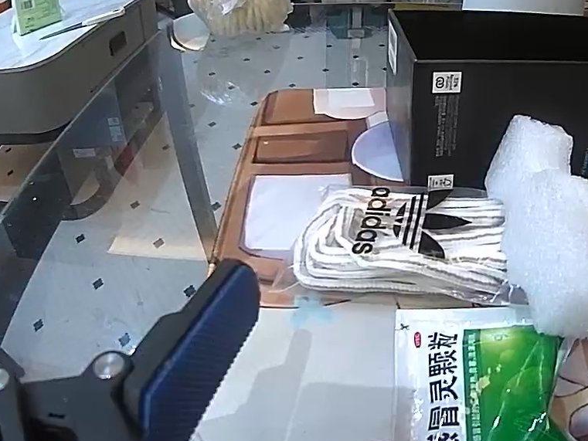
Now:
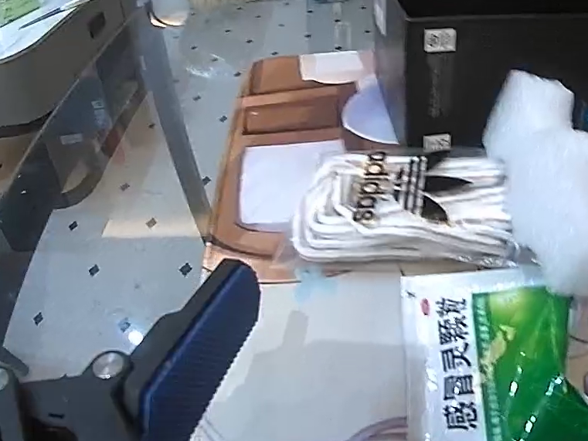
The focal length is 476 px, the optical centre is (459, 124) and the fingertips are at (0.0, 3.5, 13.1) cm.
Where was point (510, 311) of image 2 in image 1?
[499, 348]
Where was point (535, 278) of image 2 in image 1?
[525, 318]
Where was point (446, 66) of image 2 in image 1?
[452, 108]
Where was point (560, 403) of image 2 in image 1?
[542, 440]
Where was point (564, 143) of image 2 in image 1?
[559, 186]
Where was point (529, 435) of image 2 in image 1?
out of view
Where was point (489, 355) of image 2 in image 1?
[475, 389]
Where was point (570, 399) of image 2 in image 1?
[553, 437]
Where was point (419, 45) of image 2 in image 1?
[427, 86]
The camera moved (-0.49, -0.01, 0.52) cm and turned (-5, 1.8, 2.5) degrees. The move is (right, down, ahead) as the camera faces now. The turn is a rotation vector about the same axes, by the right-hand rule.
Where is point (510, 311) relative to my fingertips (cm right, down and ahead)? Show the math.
In image 1: (499, 348)
Lens distortion: too large to triangulate
Depth by eye ≈ 14.7 cm
Right of the camera ≈ 1.7 cm
Down from the camera ≈ 6.2 cm
Offset = (right, down, depth) − fingertips = (1.7, 6.2, 14.7) − (0.0, 3.5, 13.1) = (1.7, 2.7, 1.6) cm
Would the fingertips close on that exact spot? no
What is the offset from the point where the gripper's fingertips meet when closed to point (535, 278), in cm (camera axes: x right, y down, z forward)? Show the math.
In image 1: (525, 318)
Lens distortion: too large to triangulate
Depth by eye ≈ 15.7 cm
Right of the camera ≈ 2.6 cm
Down from the camera ≈ 5.3 cm
Offset = (right, down, depth) − fingertips = (2.6, 5.3, 15.7) − (0.0, 3.5, 13.1) = (2.6, 1.8, 2.6) cm
Would the fingertips close on that exact spot? no
